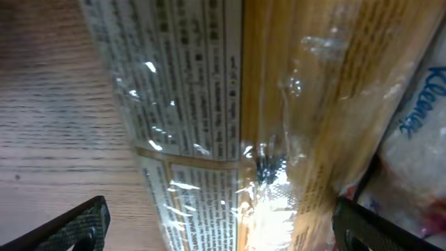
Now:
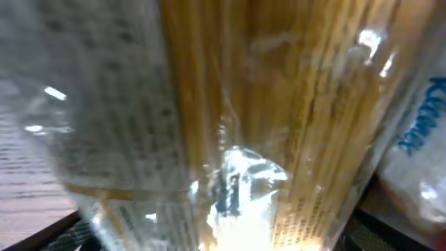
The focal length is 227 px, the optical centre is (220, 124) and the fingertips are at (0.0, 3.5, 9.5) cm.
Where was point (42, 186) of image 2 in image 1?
[92, 161]
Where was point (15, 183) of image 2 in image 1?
[70, 157]
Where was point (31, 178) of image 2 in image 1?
[84, 154]
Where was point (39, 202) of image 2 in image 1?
[87, 176]
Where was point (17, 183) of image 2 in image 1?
[71, 158]
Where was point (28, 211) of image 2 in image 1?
[77, 184]
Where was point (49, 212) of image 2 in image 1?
[93, 185]
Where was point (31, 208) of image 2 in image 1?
[79, 182]
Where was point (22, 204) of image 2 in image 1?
[73, 177]
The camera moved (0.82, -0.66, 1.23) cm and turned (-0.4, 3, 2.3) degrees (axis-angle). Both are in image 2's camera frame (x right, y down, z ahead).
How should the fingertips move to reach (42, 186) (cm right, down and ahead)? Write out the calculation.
Same point in image 1: (92, 161)
Lens distortion: small
Without the rotation = (92, 161) rotated by (0.4, -3, -2.3) degrees = (78, 166)
Shift in x = 78 − 42 = 36 px
Pixels from centre = 78 − 220 = -142 px
Depth = (focal length × move right − pixels from centre × move ahead) / shift = (227 × 0.82 − (-142) × 1.23) / 36 = (186.14 − (-174.66)) / 36 = 360.8 / 36 = 10.0 cm
Right of the camera ≈ -8.0 cm
Down from the camera ≈ 2.8 cm
Offset = (right, down, depth) − fingertips = (-8.0, 2.8, 10.0) − (0.0, 3.5, 9.5) = (-8.0, -0.7, 0.5) cm
Between the fingers? no
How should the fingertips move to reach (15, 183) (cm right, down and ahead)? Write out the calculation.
Same point in image 1: (70, 157)
Lens distortion: small
Without the rotation = (70, 157) rotated by (0.4, -3, -2.3) degrees = (54, 163)
Shift in x = 54 − 15 = 39 px
Pixels from centre = 54 − 220 = -166 px
Depth = (focal length × move right − pixels from centre × move ahead) / shift = (227 × 0.82 − (-166) × 1.23) / 39 = (186.14 − (-204.18)) / 39 = 390.32 / 39 = 10.0 cm
Right of the camera ≈ -9.2 cm
Down from the camera ≈ 2.6 cm
Offset = (right, down, depth) − fingertips = (-9.2, 2.6, 10.0) − (0.0, 3.5, 9.5) = (-9.2, -0.9, 0.5) cm
Between the fingers? no
